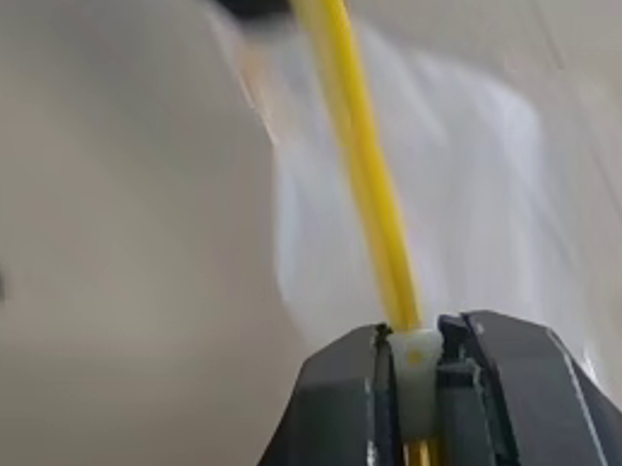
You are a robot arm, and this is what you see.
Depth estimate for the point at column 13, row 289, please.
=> 144 millimeters
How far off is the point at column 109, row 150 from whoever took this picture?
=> 167 millimeters
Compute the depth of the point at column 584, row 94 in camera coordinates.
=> 302 millimeters
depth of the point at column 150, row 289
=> 160 millimeters
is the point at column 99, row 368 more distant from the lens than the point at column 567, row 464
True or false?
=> true
